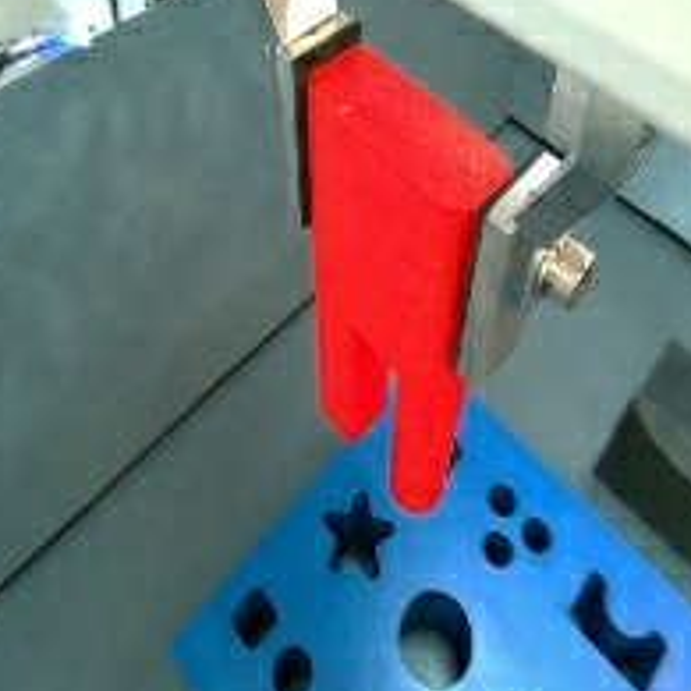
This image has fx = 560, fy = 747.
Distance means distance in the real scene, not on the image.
The direct distance between the point at (285, 444) and the point at (118, 639) works out to 0.153 m.
Checking the point at (465, 136) against the point at (93, 359), the farther from the camera turns out to be the point at (93, 359).
From where the picture was taken, the point at (118, 639) is about 0.364 m away.
Between the point at (302, 225) and the point at (115, 72), the nearer to the camera turns out to be the point at (302, 225).
The z-distance from the camera to the point at (288, 157) is 0.154 m.
